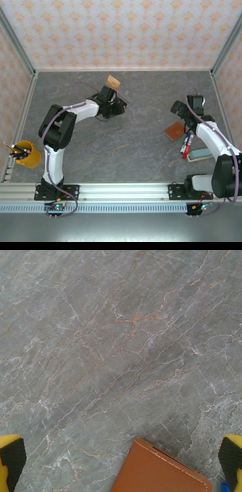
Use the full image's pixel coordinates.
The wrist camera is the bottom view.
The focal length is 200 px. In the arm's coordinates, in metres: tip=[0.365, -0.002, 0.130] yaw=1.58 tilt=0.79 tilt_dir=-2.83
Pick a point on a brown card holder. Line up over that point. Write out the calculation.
Brown card holder: at (158, 472)
Going straight down, the gripper lands at: (154, 435)
Error right in the image ~ 0.007 m
Error up in the image ~ -0.030 m
Image right, in the arm's axes = (cos(yaw), sin(yaw)) = (cos(1.58), sin(1.58)) = (-0.009, 1.000)
Image up, in the arm's axes = (-sin(yaw), cos(yaw)) = (-1.000, -0.009)
Move = error right * image right + error up * image up = 0.007 * (-0.009, 1.000) + (-0.030) * (-1.000, -0.009) = (0.030, 0.007) m
New position = tip + move = (0.365, -0.002) + (0.030, 0.007) = (0.395, 0.005) m
Length of the move = sqrt(0.030**2 + 0.007**2) = 0.031 m
Lined up already (within 0.02 m)? 0.031 >= 0.02, so no
